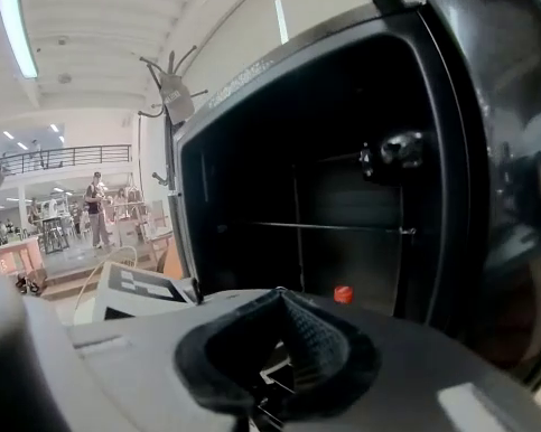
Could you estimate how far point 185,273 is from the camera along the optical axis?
80.9cm

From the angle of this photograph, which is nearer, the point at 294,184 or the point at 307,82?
the point at 307,82

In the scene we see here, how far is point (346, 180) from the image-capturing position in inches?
15.22

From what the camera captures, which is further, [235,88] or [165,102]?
[165,102]

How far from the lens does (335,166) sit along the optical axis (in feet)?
1.304

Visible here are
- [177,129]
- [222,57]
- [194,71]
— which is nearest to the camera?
[177,129]

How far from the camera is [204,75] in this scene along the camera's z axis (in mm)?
1266

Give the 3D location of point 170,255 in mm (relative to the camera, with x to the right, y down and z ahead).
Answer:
(-748, 302, 1168)

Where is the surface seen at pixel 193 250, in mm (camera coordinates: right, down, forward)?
(-140, 62, 292)

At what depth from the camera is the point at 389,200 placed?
0.328 m

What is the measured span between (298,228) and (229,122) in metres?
0.380

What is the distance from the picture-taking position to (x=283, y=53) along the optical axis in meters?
0.103

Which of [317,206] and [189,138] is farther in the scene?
[317,206]

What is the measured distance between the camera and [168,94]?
55.9 centimetres

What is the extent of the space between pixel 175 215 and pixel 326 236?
67.0 centimetres

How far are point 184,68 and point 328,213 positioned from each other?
248.5 cm

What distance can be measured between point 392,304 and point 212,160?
54.4cm

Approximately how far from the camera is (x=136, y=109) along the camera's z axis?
2.193 meters

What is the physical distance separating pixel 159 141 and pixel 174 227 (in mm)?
1793

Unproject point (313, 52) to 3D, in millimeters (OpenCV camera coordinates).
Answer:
(29, -119, 90)

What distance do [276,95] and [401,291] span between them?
0.468m

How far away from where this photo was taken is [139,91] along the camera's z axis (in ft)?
6.760

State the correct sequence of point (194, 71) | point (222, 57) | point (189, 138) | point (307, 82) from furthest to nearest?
point (194, 71) → point (222, 57) → point (189, 138) → point (307, 82)
